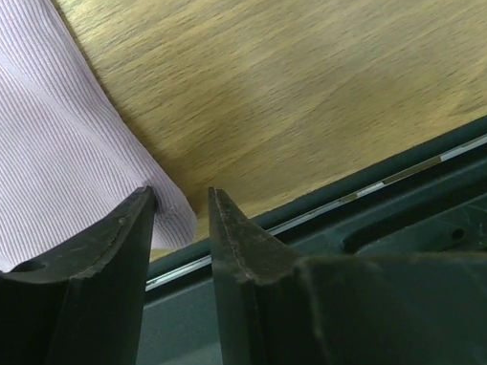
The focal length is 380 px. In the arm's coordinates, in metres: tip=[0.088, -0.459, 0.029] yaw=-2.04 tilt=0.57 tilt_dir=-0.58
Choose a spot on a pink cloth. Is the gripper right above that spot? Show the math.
Pink cloth: pixel (11, 150)
Where the gripper would land: (179, 184)
Error right in the image: about -0.069 m
Error up in the image: about 0.017 m
Image right, in the arm's axes = (cos(yaw), sin(yaw)) = (cos(-2.04), sin(-2.04)) = (-0.452, -0.892)
Image up, in the arm's axes = (-sin(yaw), cos(yaw)) = (0.892, -0.452)
Move = error right * image right + error up * image up = -0.069 * (-0.452, -0.892) + 0.017 * (0.892, -0.452) = (0.046, 0.054) m
Target = tip + move = (0.088, -0.459) + (0.046, 0.054) = (0.134, -0.405) m
Distance to move = sqrt(0.046^2 + 0.054^2) = 0.071 m
Lined up (within 0.02 m)? 0.071 >= 0.02, so no
